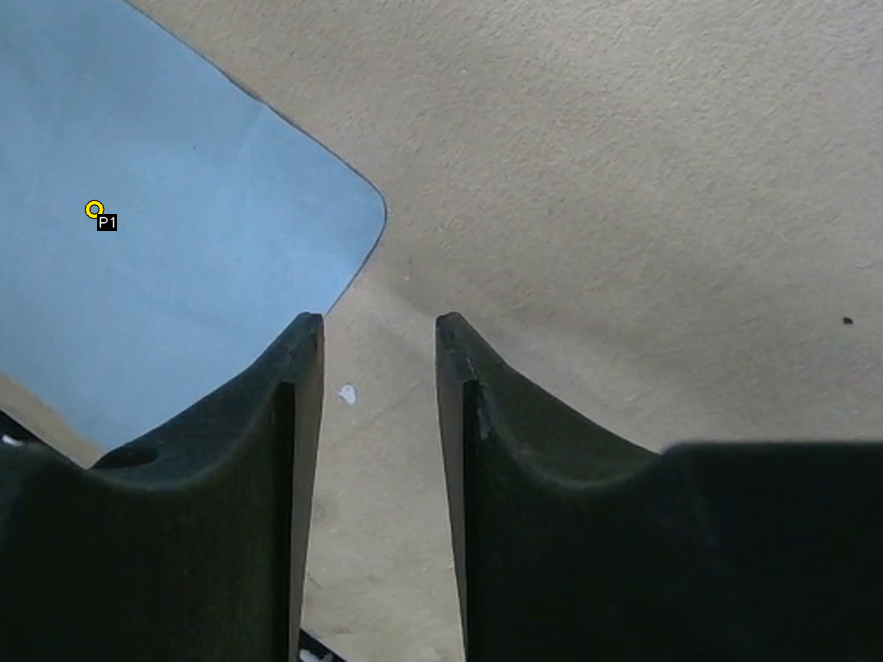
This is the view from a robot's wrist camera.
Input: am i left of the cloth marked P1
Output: No.
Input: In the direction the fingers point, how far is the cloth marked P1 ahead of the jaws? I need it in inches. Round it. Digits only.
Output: 2
